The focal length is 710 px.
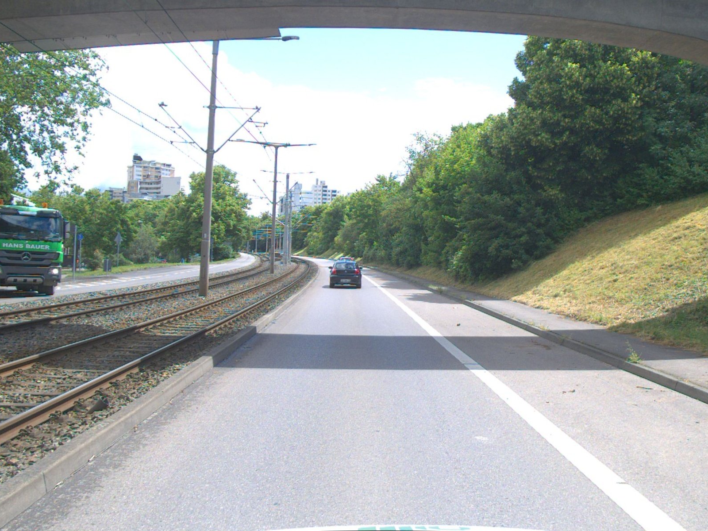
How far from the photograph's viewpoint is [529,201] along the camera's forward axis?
3159 centimetres

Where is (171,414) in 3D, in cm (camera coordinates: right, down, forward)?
(-187, 145, 740)

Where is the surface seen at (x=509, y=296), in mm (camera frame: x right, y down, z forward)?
(5951, 1120, 27063)

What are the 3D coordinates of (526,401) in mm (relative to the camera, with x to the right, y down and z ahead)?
(1997, 1496, 8215)

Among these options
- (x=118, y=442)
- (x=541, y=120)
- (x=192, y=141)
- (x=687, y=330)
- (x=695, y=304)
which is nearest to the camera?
(x=118, y=442)

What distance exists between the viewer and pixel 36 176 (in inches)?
1133

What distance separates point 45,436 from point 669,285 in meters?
17.0

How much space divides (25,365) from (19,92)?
20676 millimetres

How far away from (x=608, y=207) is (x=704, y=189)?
3879 millimetres

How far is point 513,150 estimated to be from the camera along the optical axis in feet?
103

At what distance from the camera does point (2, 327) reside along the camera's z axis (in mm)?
15961

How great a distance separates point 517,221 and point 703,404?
24.4 meters

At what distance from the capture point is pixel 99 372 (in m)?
10.6

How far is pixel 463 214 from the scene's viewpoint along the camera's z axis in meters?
33.9

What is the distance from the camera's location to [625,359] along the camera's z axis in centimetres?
1107

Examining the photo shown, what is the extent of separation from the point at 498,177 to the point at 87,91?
57.5 ft

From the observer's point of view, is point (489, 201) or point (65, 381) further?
point (489, 201)

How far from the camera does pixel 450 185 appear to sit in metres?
41.9

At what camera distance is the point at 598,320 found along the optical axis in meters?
17.1

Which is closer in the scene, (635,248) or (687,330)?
(687,330)

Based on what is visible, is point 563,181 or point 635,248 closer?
point 635,248

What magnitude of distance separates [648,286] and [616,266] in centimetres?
357

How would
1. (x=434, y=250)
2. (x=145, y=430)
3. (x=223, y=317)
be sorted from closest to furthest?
(x=145, y=430), (x=223, y=317), (x=434, y=250)
